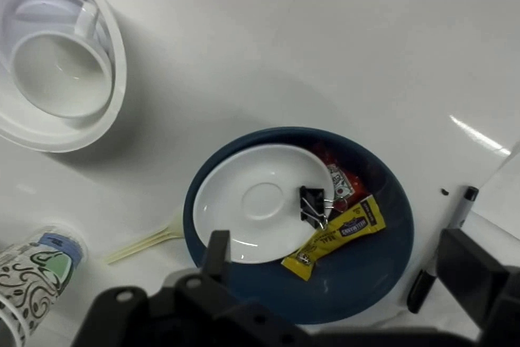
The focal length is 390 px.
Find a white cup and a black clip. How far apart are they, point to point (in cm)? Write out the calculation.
White cup: pixel (62, 73), depth ≈ 28.0 cm
Black clip: pixel (312, 206), depth ≈ 32.5 cm
Offset across the image ≈ 21.0 cm
Depth offset = 32.5 − 28.0 = 4.5 cm
Straight-line distance = √(offset across the image² + depth offset²) = √(21.0² + 4.5²) = 21.5 cm
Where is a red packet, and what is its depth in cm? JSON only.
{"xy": [353, 185], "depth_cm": 32.0}
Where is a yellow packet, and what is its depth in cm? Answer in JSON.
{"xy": [338, 236], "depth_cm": 33.1}
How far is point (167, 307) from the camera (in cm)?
11.0
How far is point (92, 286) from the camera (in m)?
0.439
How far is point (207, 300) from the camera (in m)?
0.105
